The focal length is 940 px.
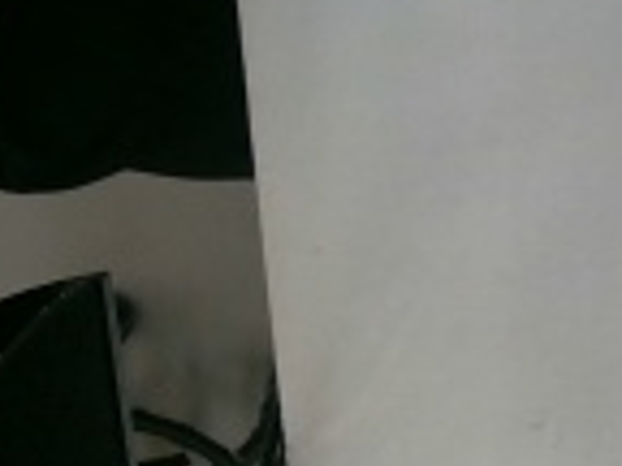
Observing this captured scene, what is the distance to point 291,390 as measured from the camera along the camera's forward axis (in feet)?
1.22

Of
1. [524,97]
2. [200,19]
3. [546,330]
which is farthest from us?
[200,19]

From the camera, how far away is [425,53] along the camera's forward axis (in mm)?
322

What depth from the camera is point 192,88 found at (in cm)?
46.4

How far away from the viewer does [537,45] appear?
12.38 inches

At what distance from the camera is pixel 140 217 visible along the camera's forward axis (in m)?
1.09

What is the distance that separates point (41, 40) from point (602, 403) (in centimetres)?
28.9

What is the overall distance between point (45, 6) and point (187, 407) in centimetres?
78.3

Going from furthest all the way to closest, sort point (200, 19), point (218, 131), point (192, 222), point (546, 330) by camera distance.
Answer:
point (192, 222), point (218, 131), point (200, 19), point (546, 330)

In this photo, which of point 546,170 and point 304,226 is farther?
point 304,226

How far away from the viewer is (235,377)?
44.58 inches

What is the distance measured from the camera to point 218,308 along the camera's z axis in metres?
1.11

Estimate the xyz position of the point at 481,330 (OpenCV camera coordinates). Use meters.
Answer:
(0.065, 0.037, 0.350)

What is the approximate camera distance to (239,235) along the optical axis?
108.0 centimetres

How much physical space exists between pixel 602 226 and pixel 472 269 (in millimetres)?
50

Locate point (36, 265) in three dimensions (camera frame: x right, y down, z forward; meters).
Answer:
(-0.304, 0.037, 1.130)

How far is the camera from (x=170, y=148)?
0.49 m

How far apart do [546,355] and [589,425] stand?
35mm

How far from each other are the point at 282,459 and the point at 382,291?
9.0cm

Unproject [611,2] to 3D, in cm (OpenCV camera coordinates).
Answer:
(10.1, -7.8, 30.6)

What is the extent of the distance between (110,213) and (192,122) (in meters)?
0.64

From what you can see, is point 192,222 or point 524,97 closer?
point 524,97
